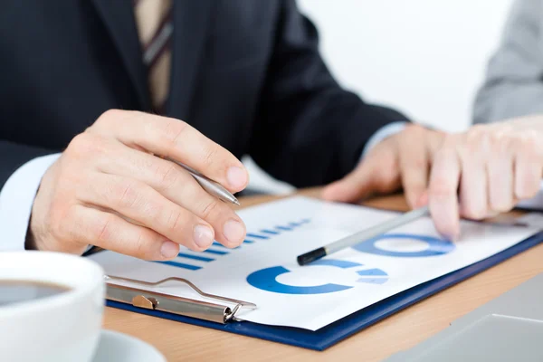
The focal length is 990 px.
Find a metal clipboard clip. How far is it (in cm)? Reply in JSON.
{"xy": [173, 300], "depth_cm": 63.6}
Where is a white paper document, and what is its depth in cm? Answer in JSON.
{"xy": [326, 276], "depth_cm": 69.1}
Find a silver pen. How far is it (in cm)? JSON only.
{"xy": [362, 235], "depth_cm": 76.1}
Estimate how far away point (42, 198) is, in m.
0.726
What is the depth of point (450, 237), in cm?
79.6
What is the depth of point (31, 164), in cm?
76.7
